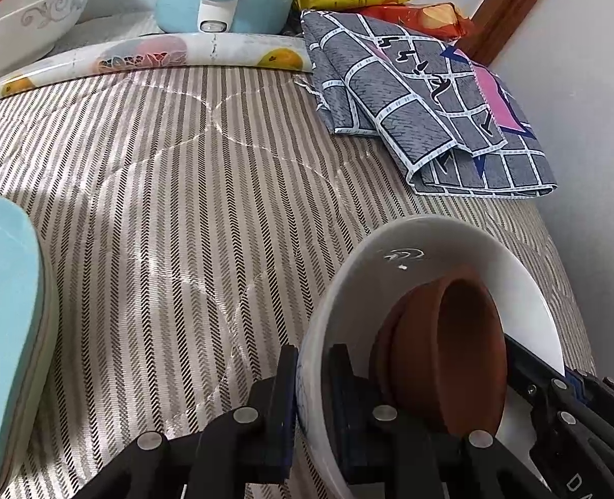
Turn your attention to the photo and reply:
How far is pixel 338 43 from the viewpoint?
20.1 centimetres

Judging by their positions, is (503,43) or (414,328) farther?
(503,43)

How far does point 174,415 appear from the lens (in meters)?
0.11

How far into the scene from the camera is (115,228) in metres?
0.14

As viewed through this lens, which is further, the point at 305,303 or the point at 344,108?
the point at 344,108

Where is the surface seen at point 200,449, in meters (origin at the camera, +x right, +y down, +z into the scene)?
(-0.025, 0.045, 0.058)

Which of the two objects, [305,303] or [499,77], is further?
[499,77]

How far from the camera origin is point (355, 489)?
2.44 inches

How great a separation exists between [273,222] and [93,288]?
10.2cm

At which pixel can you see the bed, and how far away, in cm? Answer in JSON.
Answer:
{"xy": [165, 206], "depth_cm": 15.7}

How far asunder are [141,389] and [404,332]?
109 millimetres

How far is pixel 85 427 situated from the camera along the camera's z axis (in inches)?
3.67

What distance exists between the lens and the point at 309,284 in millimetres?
160

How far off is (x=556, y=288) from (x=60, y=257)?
0.40 meters

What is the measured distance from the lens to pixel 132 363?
115mm

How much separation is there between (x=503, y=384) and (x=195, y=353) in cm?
13.7

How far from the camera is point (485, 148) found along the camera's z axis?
247mm

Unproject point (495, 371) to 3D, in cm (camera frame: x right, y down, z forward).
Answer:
(8.2, 5.1, 11.0)
